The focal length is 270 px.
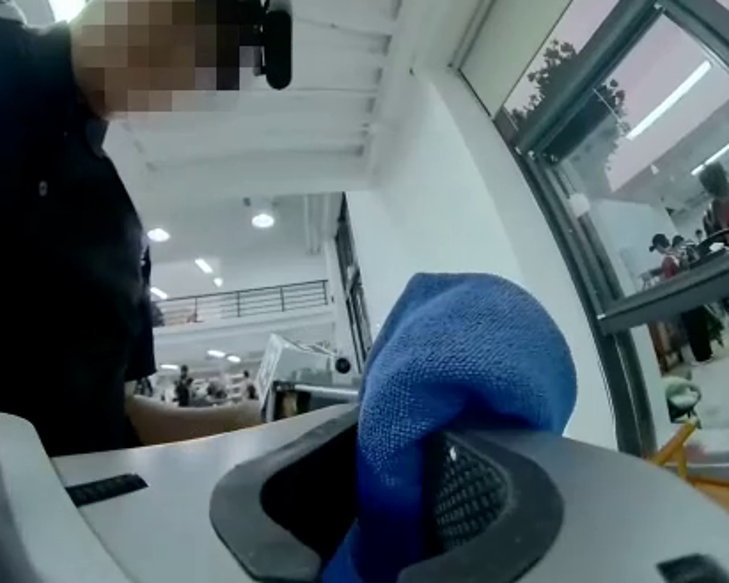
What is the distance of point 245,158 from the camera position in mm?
2102

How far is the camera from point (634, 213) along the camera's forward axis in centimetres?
61.5

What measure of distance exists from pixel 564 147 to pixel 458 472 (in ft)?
4.05

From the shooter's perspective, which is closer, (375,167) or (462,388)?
(462,388)

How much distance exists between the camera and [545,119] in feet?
2.65

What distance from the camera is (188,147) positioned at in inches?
72.30

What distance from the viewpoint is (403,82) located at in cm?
140.2

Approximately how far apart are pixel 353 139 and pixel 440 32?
3.892ft

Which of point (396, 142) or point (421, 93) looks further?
point (396, 142)

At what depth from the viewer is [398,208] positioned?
73.28 inches

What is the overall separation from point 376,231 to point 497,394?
2.46m

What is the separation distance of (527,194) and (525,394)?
3.830ft

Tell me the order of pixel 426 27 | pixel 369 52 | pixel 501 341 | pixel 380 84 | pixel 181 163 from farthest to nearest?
pixel 181 163, pixel 380 84, pixel 369 52, pixel 426 27, pixel 501 341

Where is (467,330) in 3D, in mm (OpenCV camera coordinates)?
(32, 12, 79)

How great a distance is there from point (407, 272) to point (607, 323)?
4.172 feet

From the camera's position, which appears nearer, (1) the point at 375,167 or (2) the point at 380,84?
(2) the point at 380,84

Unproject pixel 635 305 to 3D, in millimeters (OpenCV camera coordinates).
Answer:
(890, 62, 634)

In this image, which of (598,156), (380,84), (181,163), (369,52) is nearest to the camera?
(598,156)

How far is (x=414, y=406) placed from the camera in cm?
7.9

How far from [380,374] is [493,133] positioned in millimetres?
1374

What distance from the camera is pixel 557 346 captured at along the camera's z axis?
77 millimetres

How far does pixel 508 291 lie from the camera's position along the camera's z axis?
84mm

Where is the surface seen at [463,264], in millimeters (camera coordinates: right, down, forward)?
(453, -120, 1165)
